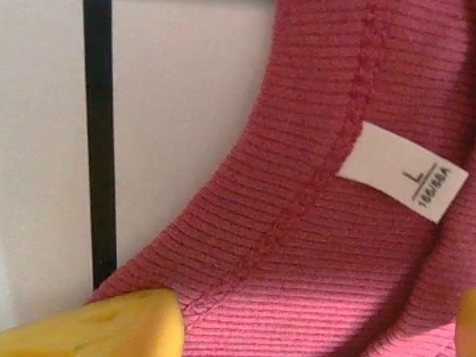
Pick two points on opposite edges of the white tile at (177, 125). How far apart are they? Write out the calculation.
Actual size ≈ 1.9 cm
Opposite edges: (116, 123), (242, 128)
Apparent size = sqrt((242 - 116)^2 + (128 - 123)^2) = 126 px
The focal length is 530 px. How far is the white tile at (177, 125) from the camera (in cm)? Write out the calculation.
Depth = focal length * actual size / apparent size = 530 * 1.9 / 126 = 8.0 cm
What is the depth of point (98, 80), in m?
0.08
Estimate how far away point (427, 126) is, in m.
0.09
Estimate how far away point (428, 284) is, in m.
0.10
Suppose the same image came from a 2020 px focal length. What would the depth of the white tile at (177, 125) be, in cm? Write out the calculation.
Depth = focal length * actual size / apparent size = 2020 * 1.9 / 126 = 30.5 cm
